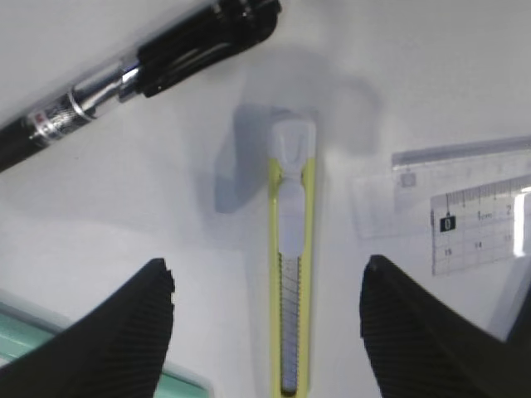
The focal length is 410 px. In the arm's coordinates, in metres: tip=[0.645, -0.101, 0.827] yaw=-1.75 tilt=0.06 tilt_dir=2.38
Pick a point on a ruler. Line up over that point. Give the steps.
Ruler: pixel (476, 230)
Spot straight below the gripper: (263, 229)
Offset right in the image ≈ 0.067 m
Offset up in the image ≈ 0.007 m
Image right, in the arm's axes = (cos(yaw), sin(yaw)) = (cos(-1.75), sin(-1.75)) = (-0.178, -0.984)
Image up, in the arm's axes = (-sin(yaw), cos(yaw)) = (0.984, -0.178)
Move = offset right · image right + offset up · image up = 0.067 · (-0.178, -0.984) + 0.007 · (0.984, -0.178) = (-0.005, -0.067) m
Goal = tip + move = (0.645, -0.101) + (-0.005, -0.067) = (0.640, -0.168) m
Distance to move = √((-0.005)² + (-0.067)²) = 0.067 m
Lined up already (within 0.02 m)? 0.067 ≥ 0.02, so no
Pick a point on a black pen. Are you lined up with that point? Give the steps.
Black pen: pixel (226, 28)
Spot straight below the gripper: (263, 229)
Offset right in the image ≈ -0.011 m
Offset up in the image ≈ 0.064 m
Image right, in the arm's axes = (cos(yaw), sin(yaw)) = (cos(-1.75), sin(-1.75)) = (-0.178, -0.984)
Image up, in the arm's axes = (-sin(yaw), cos(yaw)) = (0.984, -0.178)
Move = offset right · image right + offset up · image up = -0.011 · (-0.178, -0.984) + 0.064 · (0.984, -0.178) = (0.065, -0.001) m
Goal = tip + move = (0.645, -0.101) + (0.065, -0.001) = (0.710, -0.102) m
Distance to move = √(0.065² + (-0.001)²) = 0.065 m
Lined up (within 0.02 m)? 0.065 ≥ 0.02, so no
